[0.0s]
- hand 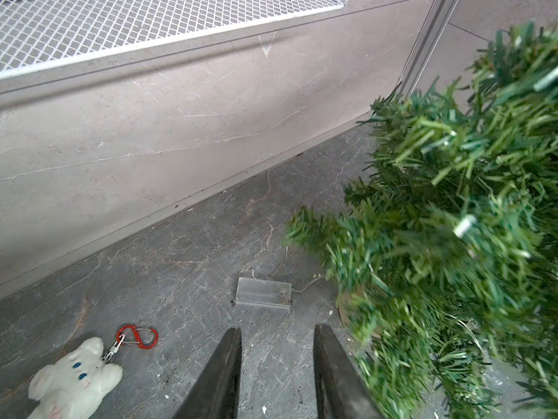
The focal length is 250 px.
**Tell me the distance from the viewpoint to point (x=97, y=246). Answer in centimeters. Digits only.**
39.8

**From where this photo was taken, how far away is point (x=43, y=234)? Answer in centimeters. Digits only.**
36.1

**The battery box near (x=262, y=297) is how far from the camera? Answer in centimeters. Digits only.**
37.5

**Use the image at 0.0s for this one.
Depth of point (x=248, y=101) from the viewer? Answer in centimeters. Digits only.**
41.4

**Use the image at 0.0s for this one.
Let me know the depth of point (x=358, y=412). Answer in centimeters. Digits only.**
6.3

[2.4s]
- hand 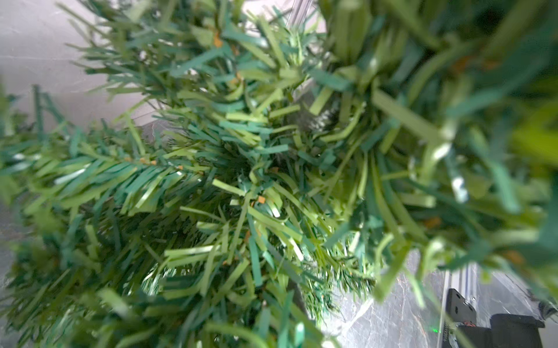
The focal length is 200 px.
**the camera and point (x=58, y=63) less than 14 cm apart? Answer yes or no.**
No

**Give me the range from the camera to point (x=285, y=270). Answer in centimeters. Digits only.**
10.2

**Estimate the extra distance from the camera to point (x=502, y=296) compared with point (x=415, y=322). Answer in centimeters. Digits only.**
12.0

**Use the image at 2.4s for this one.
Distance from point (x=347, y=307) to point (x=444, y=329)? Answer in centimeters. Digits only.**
24.2

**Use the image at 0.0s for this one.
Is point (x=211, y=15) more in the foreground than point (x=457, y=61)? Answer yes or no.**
Yes

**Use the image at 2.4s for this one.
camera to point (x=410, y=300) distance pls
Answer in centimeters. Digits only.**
42.2

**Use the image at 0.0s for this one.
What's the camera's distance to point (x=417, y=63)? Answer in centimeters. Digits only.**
61.6

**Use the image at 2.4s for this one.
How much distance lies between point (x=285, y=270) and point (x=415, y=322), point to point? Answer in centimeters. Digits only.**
48.0

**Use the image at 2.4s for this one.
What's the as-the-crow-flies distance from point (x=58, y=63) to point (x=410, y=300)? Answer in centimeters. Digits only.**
72.4

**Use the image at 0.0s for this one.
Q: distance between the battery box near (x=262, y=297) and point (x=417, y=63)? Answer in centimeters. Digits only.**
63.1

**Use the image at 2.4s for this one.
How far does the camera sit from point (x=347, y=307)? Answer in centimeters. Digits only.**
36.8

